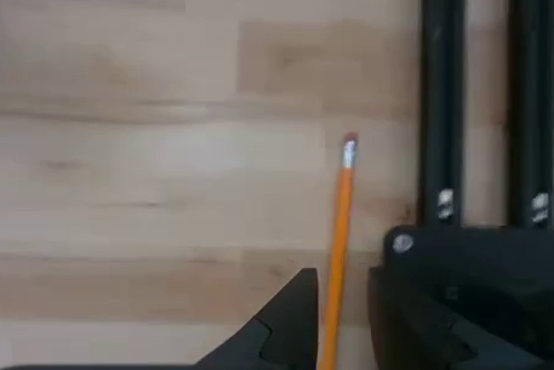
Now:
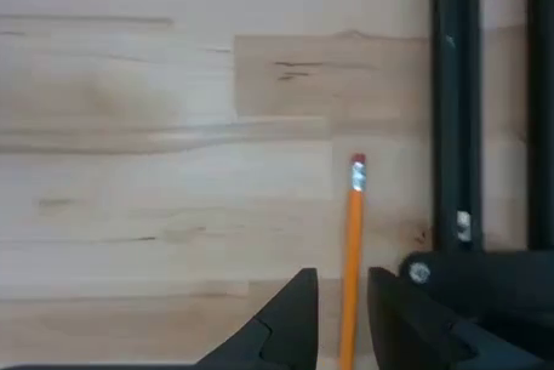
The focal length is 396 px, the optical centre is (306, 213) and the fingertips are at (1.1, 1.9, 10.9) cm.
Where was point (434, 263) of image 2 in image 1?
[417, 235]
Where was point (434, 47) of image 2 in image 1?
[423, 40]
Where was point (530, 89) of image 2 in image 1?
[509, 82]
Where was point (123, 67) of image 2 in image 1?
[132, 45]
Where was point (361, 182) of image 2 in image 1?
[352, 160]
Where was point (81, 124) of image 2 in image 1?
[90, 95]
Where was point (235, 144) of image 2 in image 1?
[233, 120]
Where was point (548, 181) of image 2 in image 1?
[524, 165]
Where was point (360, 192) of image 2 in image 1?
[350, 170]
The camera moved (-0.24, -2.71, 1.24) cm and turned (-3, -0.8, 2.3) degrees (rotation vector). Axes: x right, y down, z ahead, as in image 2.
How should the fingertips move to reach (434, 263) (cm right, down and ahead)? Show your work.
Same point in image 1: (417, 235)
Lens distortion: small
With the camera's turn undone = (417, 235) rotated by (3, 0.8, -2.3) degrees = (423, 210)
Shift in y = 210 − 263 = -53 px
Pixels from centre = 210 − 213 = -3 px
Depth = (focal length × move down − pixels from centre × move ahead) ÷ shift = (396 × (-2.71) − (-3) × 1.24) ÷ (-53) = (-1073.16 − (-3.72)) ÷ (-53) = -1069.44 ÷ (-53) = 20.2 cm
Right of the camera = (x − centre x) × depth ÷ focal length = (434 − 306) × 20.2 ÷ 396 = 6.5 cm
Down from the camera = (y − centre y) × depth ÷ focal length = (263 − 213) × 20.2 ÷ 396 = 2.6 cm
Offset = (right, down, depth) − fingertips = (6.5, 2.6, 20.2) − (1.1, 1.9, 10.9) = (5.4, 0.7, 9.3) cm
Between the fingers? no
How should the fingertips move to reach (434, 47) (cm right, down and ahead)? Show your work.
Same point in image 1: (423, 40)
Lens distortion: small
With the camera's turn undone = (423, 40) rotated by (3, 0.8, -2.3) degrees = (424, 9)
Shift in y = 9 − 47 = -38 px
Pixels from centre = 9 − 213 = -204 px
Depth = (focal length × move down − pixels from centre × move ahead) ÷ shift = (396 × (-2.71) − (-204) × 1.24) ÷ (-38) = (-1073.16 − (-252.96)) ÷ (-38) = -820.2 ÷ (-38) = 21.6 cm
Right of the camera = (x − centre x) × depth ÷ focal length = (434 − 306) × 21.6 ÷ 396 = 7.0 cm
Down from the camera = (y − centre y) × depth ÷ focal length = (47 − 213) × 21.6 ÷ 396 = -9.1 cm
Offset = (right, down, depth) − fingertips = (7.0, -9.1, 21.6) − (1.1, 1.9, 10.9) = (5.9, -11.0, 10.7) cm
Between the fingers? no
